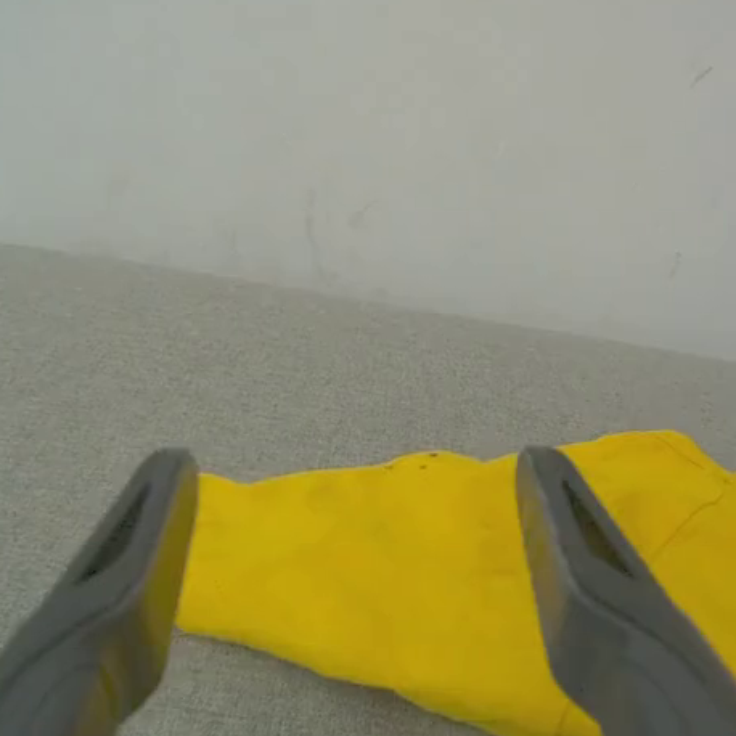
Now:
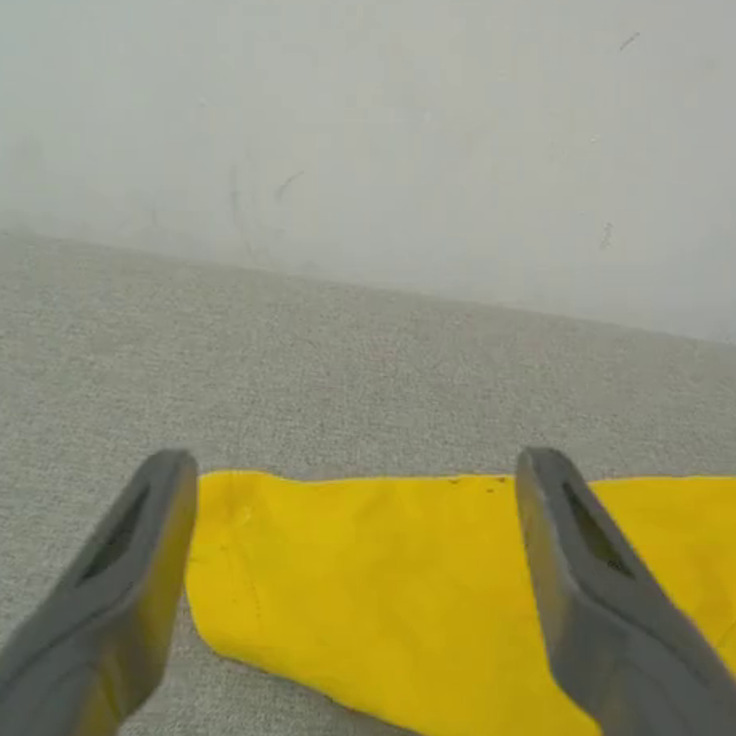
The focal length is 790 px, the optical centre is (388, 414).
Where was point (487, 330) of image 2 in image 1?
[561, 356]
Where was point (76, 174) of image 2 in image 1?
[160, 202]
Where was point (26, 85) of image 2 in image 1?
[118, 119]
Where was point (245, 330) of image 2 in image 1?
[329, 353]
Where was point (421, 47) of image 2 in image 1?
[496, 82]
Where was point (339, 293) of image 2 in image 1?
[417, 319]
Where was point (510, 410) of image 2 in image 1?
[587, 435]
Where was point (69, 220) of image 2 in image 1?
[152, 246]
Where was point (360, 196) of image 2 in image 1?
[432, 225]
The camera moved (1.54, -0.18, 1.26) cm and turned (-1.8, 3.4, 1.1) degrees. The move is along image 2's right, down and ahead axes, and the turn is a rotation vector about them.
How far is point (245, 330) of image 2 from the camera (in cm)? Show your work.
In image 1: (329, 353)
Lens distortion: small
Corrected for the turn = (329, 353) rotated by (1.8, -3.4, -1.1) degrees = (280, 329)
Parallax in x = 280 − 245 = 35 px
Pixels from centre = 280 − 388 = -108 px
Depth = (focal length × move right − pixels from centre × move ahead) / parallax = (790 × 1.54 − (-108) × 1.26) / 35 = (1216.6 − (-136.08)) / 35 = 1352.68 / 35 = 38.6 cm
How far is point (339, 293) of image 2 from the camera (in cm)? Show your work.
In image 1: (417, 319)
Lens distortion: small
Corrected for the turn = (417, 319) rotated by (1.8, -3.4, -1.1) degrees = (368, 294)
Parallax in x = 368 − 339 = 29 px
Pixels from centre = 368 − 388 = -20 px
Depth = (focal length × move right − pixels from centre × move ahead) / parallax = (790 × 1.54 − (-20) × 1.26) / 29 = (1216.6 − (-25.2)) / 29 = 1241.8 / 29 = 42.8 cm
